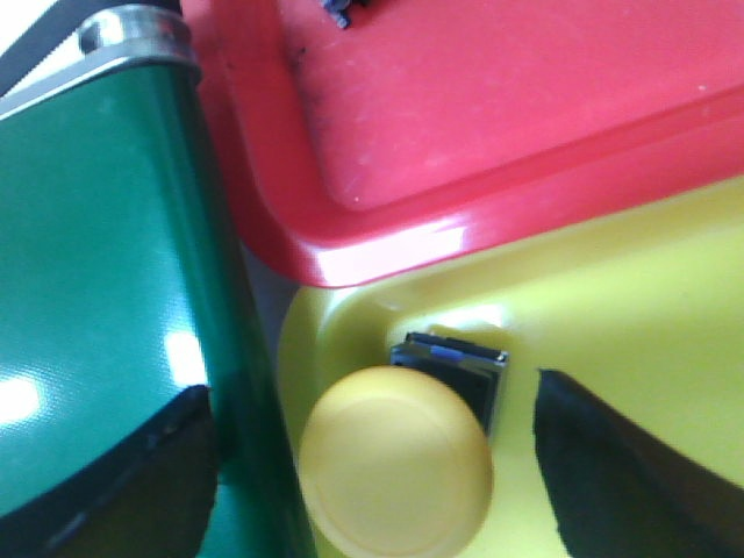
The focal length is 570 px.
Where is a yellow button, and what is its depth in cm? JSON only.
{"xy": [396, 467], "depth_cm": 10.7}
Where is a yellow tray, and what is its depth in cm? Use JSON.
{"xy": [626, 301], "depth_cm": 16.8}
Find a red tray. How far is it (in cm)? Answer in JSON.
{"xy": [430, 133], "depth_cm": 18.2}
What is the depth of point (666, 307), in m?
0.165
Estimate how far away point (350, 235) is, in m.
0.162
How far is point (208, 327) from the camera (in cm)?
13.1
